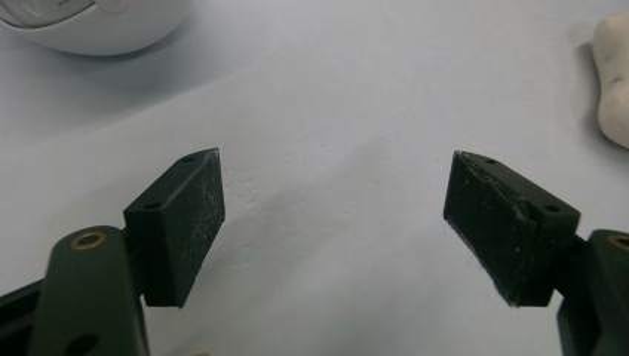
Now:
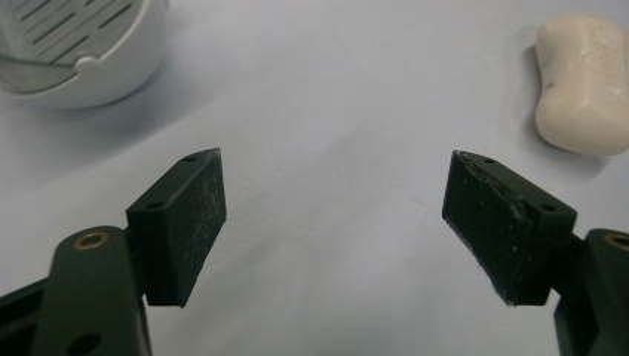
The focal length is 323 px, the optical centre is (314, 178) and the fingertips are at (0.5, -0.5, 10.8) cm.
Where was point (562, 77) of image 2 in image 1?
out of view
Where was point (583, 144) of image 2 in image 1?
out of view
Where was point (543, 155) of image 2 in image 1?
[605, 153]
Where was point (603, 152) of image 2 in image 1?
out of view
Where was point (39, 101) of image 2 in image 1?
[42, 39]
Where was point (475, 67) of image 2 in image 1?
[529, 58]
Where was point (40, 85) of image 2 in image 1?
[47, 17]
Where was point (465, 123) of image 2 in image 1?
[521, 115]
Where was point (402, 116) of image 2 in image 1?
[454, 102]
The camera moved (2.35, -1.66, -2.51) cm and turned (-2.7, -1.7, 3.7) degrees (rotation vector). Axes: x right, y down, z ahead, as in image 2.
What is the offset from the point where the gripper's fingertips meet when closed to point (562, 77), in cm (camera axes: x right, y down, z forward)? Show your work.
In image 1: out of view, so can't triangulate
Estimated depth ~ 18.3 cm
Right of the camera ~ 14.2 cm
Down from the camera ~ -5.8 cm
From the fingertips = (right, down, depth) - fingertips = (14.2, -5.8, 18.3) - (0.5, -0.5, 10.8) = (13.7, -5.3, 7.5) cm
Between the fingers? no
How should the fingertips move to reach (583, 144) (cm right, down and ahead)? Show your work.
In image 1: out of view, so can't triangulate
Estimated depth ~ 17.3 cm
Right of the camera ~ 14.6 cm
Down from the camera ~ -1.8 cm
From the fingertips = (right, down, depth) - fingertips = (14.6, -1.8, 17.3) - (0.5, -0.5, 10.8) = (14.1, -1.3, 6.5) cm
Between the fingers? no
